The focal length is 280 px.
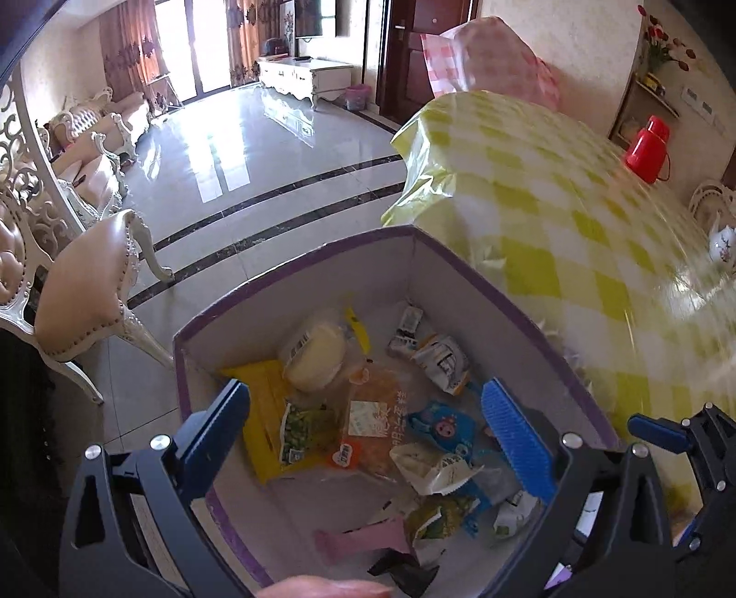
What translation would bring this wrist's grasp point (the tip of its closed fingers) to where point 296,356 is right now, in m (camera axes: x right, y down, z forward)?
(-0.064, 0.014, 0.118)

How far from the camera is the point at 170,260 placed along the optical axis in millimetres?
1251

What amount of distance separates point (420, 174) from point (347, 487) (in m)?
0.377

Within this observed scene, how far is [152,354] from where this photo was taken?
79.4 centimetres

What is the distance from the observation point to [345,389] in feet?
0.806

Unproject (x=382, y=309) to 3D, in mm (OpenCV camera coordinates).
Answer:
(18, 8, 338)

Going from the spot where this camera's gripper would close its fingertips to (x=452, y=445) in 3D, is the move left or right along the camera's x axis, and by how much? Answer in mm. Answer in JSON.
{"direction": "right", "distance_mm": 77}

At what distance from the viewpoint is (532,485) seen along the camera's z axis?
2.52 inches

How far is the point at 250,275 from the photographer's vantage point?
1.219 m

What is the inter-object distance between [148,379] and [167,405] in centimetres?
16.0

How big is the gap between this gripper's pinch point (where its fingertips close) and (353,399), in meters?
0.120

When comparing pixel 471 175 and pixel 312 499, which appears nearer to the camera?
pixel 312 499

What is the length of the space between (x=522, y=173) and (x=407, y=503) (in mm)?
428

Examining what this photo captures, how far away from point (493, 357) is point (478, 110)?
1.863 feet

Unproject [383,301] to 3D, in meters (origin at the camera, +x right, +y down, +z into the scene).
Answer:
(0.020, -0.001, 0.332)

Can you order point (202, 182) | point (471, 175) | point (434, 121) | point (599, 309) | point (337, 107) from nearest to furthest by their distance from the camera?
1. point (599, 309)
2. point (471, 175)
3. point (434, 121)
4. point (202, 182)
5. point (337, 107)

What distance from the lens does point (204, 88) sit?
307.0 centimetres

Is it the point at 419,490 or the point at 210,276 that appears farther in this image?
the point at 210,276

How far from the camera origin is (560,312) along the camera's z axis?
0.201 metres

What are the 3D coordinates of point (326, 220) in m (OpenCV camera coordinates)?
(-0.215, -0.434, 1.446)

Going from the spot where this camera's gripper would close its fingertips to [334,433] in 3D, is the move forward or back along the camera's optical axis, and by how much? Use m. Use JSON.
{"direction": "forward", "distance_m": 0.091}

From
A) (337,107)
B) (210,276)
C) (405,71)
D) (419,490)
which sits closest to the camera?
(419,490)

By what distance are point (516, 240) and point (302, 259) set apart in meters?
0.202

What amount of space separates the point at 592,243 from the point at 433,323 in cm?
22.9

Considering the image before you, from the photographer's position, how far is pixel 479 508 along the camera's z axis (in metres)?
0.187

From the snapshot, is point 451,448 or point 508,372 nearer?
point 451,448

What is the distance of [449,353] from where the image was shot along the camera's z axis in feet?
0.867
